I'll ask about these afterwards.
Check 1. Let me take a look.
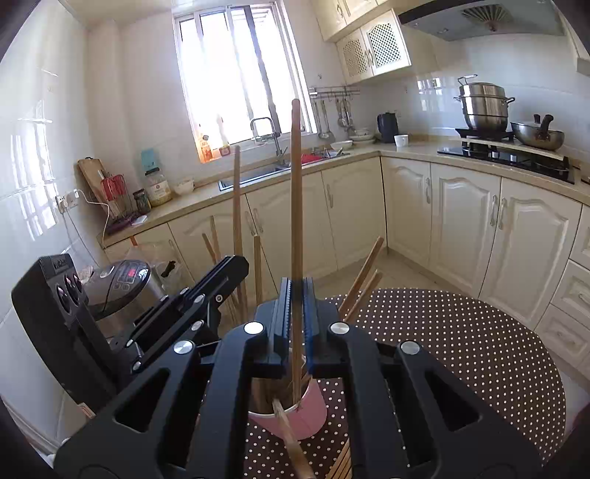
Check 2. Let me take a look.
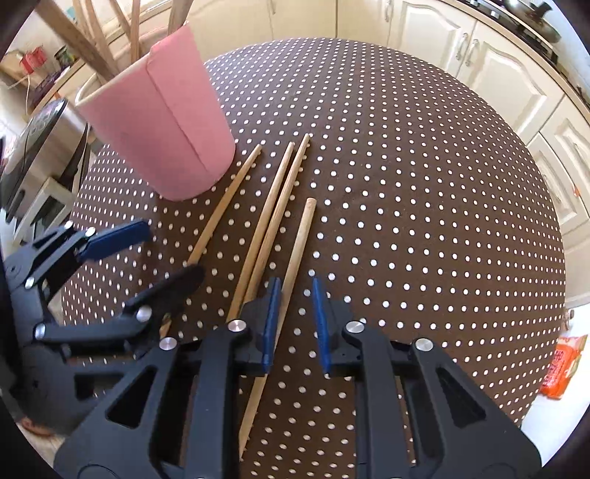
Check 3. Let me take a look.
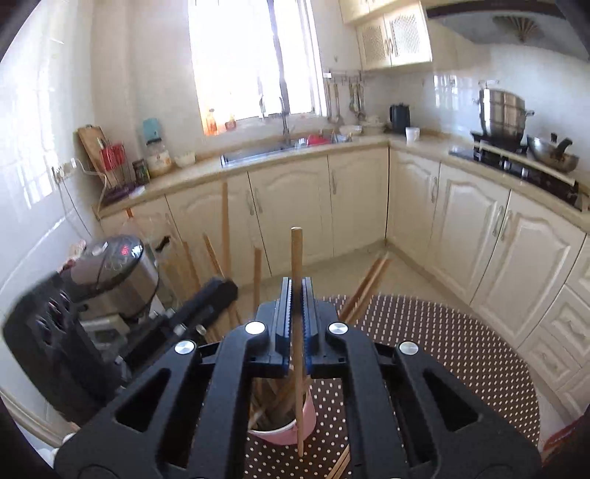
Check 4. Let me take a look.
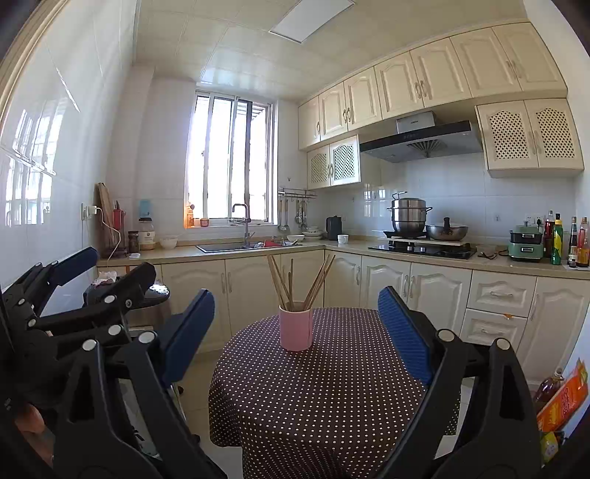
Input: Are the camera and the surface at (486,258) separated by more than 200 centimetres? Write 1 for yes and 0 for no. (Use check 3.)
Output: 0
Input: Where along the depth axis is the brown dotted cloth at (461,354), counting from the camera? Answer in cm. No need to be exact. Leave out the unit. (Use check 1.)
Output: 22
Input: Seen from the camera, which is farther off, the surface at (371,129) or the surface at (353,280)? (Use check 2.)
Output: surface at (371,129)
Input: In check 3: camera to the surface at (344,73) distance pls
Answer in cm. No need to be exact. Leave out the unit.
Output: 150
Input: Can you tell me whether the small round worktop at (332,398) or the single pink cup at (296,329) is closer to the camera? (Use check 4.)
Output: small round worktop
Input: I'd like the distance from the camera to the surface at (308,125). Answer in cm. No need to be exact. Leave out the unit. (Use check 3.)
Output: 160
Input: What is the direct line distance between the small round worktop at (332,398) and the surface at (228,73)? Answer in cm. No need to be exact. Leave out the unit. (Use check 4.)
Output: 234
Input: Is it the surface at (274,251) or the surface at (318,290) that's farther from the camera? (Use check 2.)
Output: surface at (274,251)
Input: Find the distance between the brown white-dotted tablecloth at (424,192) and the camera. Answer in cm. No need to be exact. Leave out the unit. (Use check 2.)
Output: 14
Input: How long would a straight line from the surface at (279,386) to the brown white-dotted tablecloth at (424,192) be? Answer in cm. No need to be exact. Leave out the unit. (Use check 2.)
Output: 15
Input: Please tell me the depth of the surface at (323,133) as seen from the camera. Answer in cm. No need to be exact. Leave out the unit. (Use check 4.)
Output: 212
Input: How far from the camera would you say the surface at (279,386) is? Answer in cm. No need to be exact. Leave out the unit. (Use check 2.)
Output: 10
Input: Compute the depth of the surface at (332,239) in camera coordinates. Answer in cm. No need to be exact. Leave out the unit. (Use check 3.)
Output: 141
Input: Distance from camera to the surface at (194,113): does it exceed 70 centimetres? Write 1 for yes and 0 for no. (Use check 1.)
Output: 1
